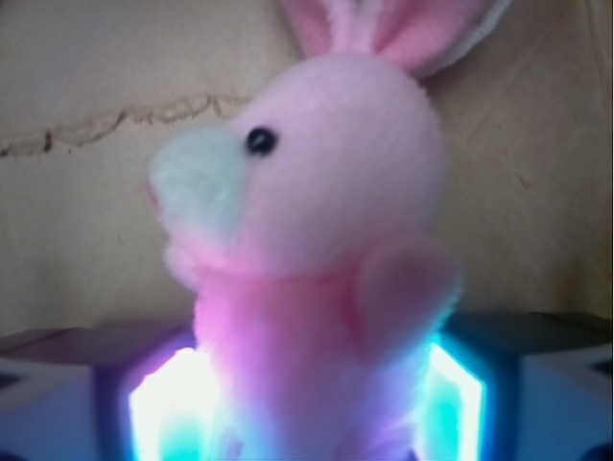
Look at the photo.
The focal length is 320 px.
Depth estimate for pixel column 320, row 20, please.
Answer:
0.062 m
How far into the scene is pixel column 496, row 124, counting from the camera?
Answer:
0.078 m
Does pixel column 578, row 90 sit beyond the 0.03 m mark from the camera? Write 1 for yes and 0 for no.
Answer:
1
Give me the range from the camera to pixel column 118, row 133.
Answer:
0.079 m
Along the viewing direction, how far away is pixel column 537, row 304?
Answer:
0.079 m
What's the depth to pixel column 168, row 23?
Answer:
0.078 m
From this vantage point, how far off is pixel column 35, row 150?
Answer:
0.079 m
